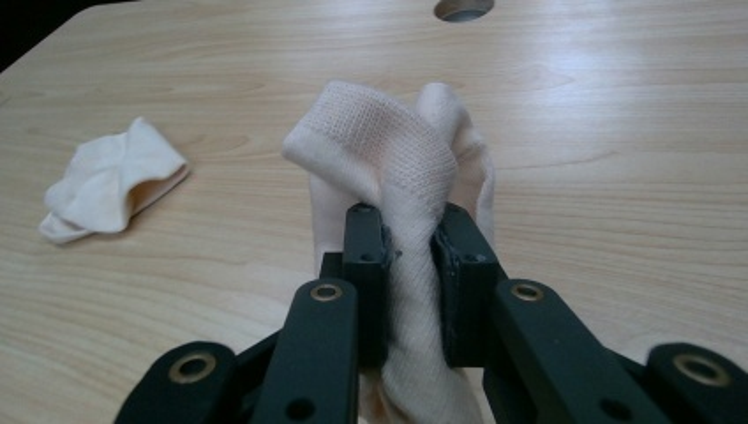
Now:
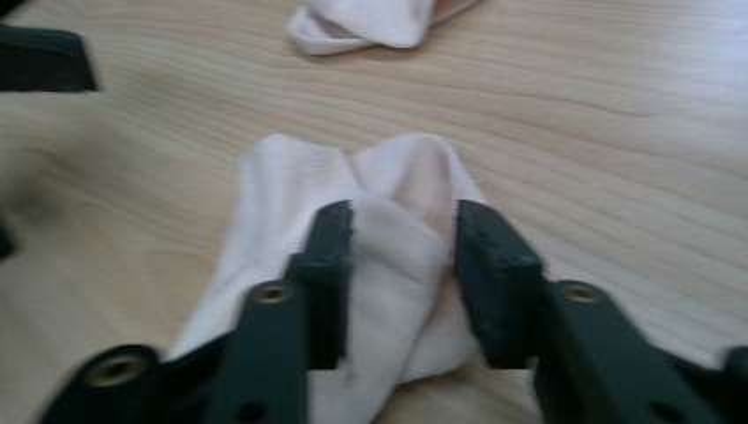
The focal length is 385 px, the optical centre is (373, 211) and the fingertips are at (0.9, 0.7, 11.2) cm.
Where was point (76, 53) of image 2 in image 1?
out of view
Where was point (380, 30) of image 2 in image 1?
[97, 223]
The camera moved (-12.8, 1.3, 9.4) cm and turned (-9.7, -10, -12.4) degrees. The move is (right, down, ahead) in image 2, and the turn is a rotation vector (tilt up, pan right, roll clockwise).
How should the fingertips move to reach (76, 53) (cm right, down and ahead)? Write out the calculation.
Match in image 1: out of view, so can't triangulate
Estimated depth ≈ 15.6 cm
Right of the camera ≈ -12.2 cm
Down from the camera ≈ -6.5 cm
From the fingertips = (right, down, depth) - fingertips = (-12.2, -6.5, 15.6) - (0.9, 0.7, 11.2) = (-13.1, -7.2, 4.4) cm
If I closed now, would that point be between the fingertips? no
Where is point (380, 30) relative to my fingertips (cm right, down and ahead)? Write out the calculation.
Match in image 1: (97, 223)
Lens distortion: small
Without the rotation = (97, 223) rotated by (9.7, 10, 12.4) degrees = (194, 112)
Shift in x = 194 - 380 = -186 px
Pixels from centre = 194 - 373 = -179 px
Depth = (focal length · move right - pixels from centre · move ahead) / shift = (385 · (-12.8) - (-179) · 9.4) / (-186) = (-4928 - (-1682.6)) / (-186) = -3245.4 / (-186) = 17.4 cm
Right of the camera = (x - centre x) · depth / focal length = (380 - 373) · 17.4 / 385 = 0.3 cm
Down from the camera = (y - centre y) · depth / focal length = (30 - 211) · 17.4 / 385 = -8.2 cm
From the fingertips = (right, down, depth) - fingertips = (0.3, -8.2, 17.4) - (0.9, 0.7, 11.2) = (-0.6, -8.9, 6.2) cm
If I closed now, would that point be between the fingertips? no
